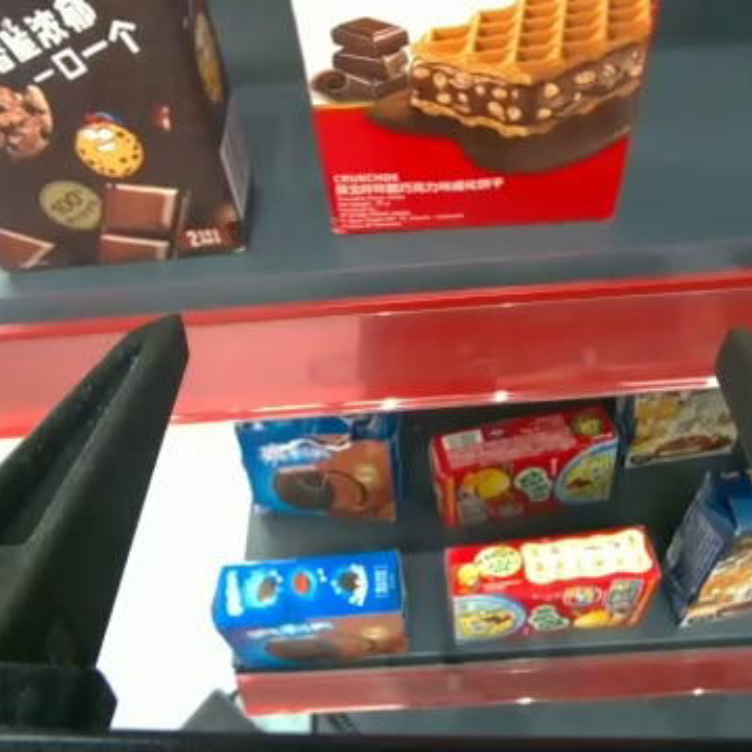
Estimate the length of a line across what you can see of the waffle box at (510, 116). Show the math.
Real span: about 8.4 cm
Edges: (316, 116), (633, 116)
Span in the image = 633 - 316 = 317 px
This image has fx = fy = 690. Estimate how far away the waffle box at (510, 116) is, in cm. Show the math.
Distance = focal length * real span / span in the image = 690 * 8.4 / 317 = 18.3 cm
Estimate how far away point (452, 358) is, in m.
0.207
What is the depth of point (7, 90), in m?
0.162
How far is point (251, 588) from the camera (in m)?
0.438
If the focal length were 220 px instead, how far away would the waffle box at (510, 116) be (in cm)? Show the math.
Distance = focal length * real span / span in the image = 220 * 8.4 / 317 = 5.8 cm
